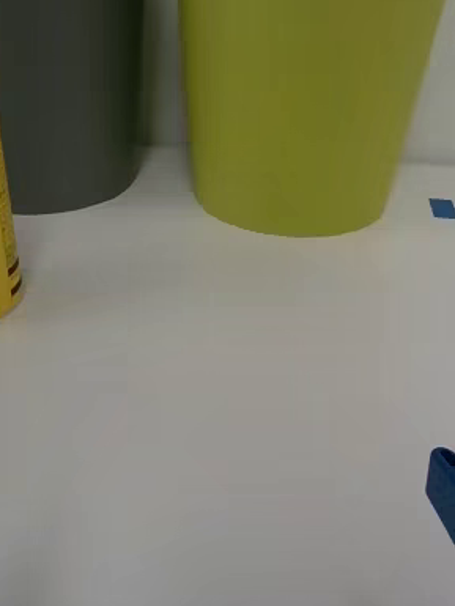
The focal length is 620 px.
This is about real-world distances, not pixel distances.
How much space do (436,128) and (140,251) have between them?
32.8 centimetres

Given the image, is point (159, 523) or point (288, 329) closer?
point (159, 523)

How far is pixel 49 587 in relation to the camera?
0.219 meters

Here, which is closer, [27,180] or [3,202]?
[3,202]

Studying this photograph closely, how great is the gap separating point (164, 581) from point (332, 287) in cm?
22.9

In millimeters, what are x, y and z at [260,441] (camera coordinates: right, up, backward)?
(15, -64, -286)

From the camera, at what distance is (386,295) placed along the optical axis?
39.8cm

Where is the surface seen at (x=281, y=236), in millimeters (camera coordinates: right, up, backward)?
(39, 49, -459)

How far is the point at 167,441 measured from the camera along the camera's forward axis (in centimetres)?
28.2

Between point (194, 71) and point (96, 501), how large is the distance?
1.004ft

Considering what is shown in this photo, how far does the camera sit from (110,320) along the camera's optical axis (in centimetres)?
35.9

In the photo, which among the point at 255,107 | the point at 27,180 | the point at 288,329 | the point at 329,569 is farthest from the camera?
the point at 27,180

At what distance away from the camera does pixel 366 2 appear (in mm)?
362

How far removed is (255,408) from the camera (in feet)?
0.996

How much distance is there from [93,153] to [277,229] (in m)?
0.151

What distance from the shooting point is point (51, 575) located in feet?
0.732

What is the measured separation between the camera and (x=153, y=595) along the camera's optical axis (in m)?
0.219
